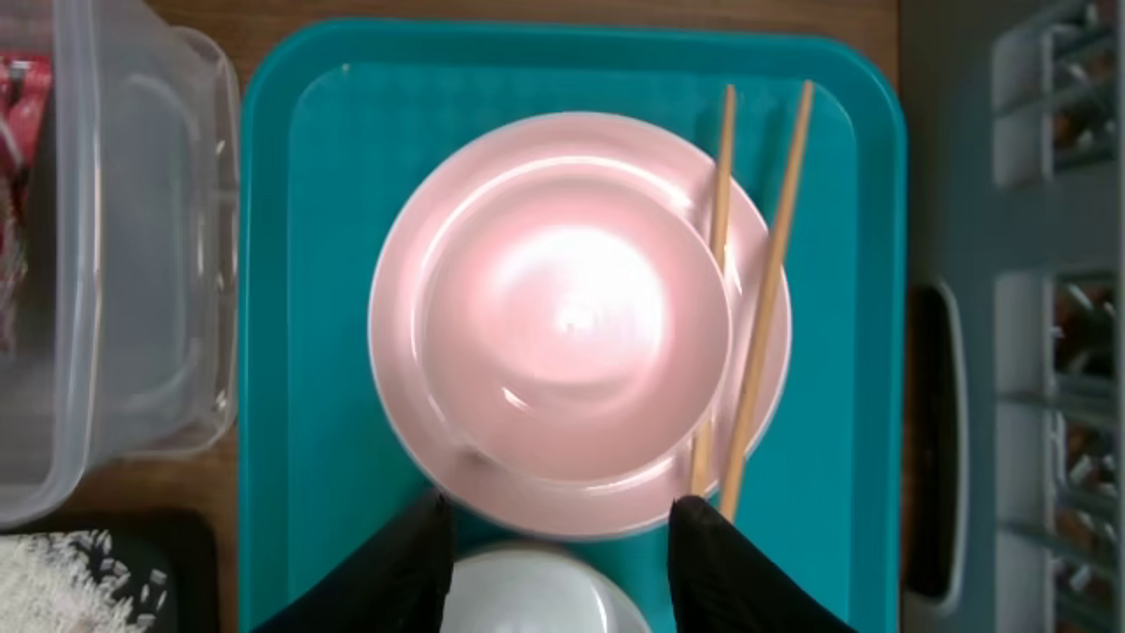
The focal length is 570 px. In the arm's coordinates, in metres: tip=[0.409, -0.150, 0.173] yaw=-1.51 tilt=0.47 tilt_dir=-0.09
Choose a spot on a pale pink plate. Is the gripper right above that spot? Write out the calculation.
Pale pink plate: at (552, 359)
Where the gripper would land: (532, 394)
Error right in the image ≈ 0.009 m
Error up in the image ≈ 0.016 m
Image right, in the arm's axes = (cos(yaw), sin(yaw)) = (cos(-1.51), sin(-1.51)) = (0.061, -0.998)
Image up, in the arm's axes = (-sin(yaw), cos(yaw)) = (0.998, 0.061)
Move = error right × image right + error up × image up = 0.009 × (0.061, -0.998) + 0.016 × (0.998, 0.061) = (0.017, -0.008) m
New position = tip + move = (0.409, -0.150) + (0.017, -0.008) = (0.426, -0.158) m
Length of the move = √(0.017² + (-0.008)²) = 0.019 m
Lined up (within 0.02 m)? 0.019 < 0.02, so yes
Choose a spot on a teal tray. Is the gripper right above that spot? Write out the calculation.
Teal tray: at (377, 90)
Where the gripper would land: (532, 394)
Error right in the image ≈ -0.074 m
Error up in the image ≈ 0.140 m
Image right, in the arm's axes = (cos(yaw), sin(yaw)) = (cos(-1.51), sin(-1.51)) = (0.061, -0.998)
Image up, in the arm's axes = (-sin(yaw), cos(yaw)) = (0.998, 0.061)
Move = error right × image right + error up × image up = -0.074 × (0.061, -0.998) + 0.140 × (0.998, 0.061) = (0.135, 0.082) m
New position = tip + move = (0.409, -0.150) + (0.135, 0.082) = (0.544, -0.068) m
Length of the move = √(0.135² + 0.082²) = 0.158 m
Lined up (within 0.02 m)? 0.158 ≥ 0.02, so no
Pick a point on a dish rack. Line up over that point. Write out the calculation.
Dish rack: at (1013, 102)
Where the gripper would land: (532, 394)
Error right in the image ≈ 0.188 m
Error up in the image ≈ 0.123 m
Image right, in the arm's axes = (cos(yaw), sin(yaw)) = (cos(-1.51), sin(-1.51)) = (0.061, -0.998)
Image up, in the arm's axes = (-sin(yaw), cos(yaw)) = (0.998, 0.061)
Move = error right × image right + error up × image up = 0.188 × (0.061, -0.998) + 0.123 × (0.998, 0.061) = (0.134, -0.180) m
New position = tip + move = (0.409, -0.150) + (0.134, -0.180) = (0.543, -0.330) m
Length of the move = √(0.134² + (-0.180)²) = 0.224 m
Lined up before moving (within 0.02 m)? 0.224 ≥ 0.02, so no
